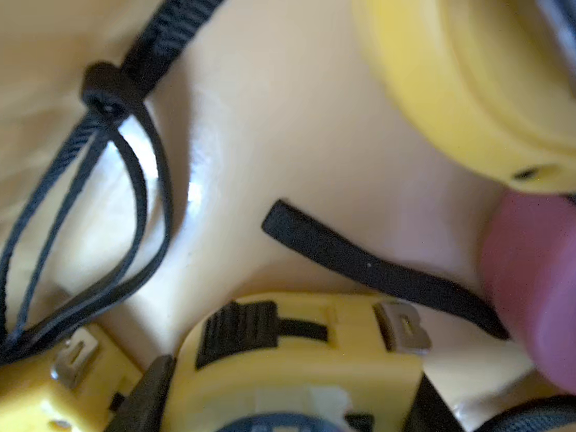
Question: Quick one: depth of pixel 104,51 in cm?
Answer: 5.9

Question: What's the range from the camera to pixel 362,147 in cm?
Answer: 7.3

Question: Give the depth of pixel 249,175 relative to the camera. Answer in cm.
Answer: 7.6

Question: What depth would a depth sensor at the camera report for pixel 484,196 in cm?
Answer: 7.7

Question: Give me the direct distance from pixel 362,147 to pixel 192,399. Answer in cm.
Answer: 5.8

Question: Depth reading at pixel 192,399 in cm?
Answer: 7.1

Question: Check whether the distance from the camera to pixel 345,385 exceeds 3 cm. (yes/no)
Answer: yes

Question: In three-dimensional space, how far apart are pixel 484,196 and pixel 249,175 in cm?
Answer: 5.2

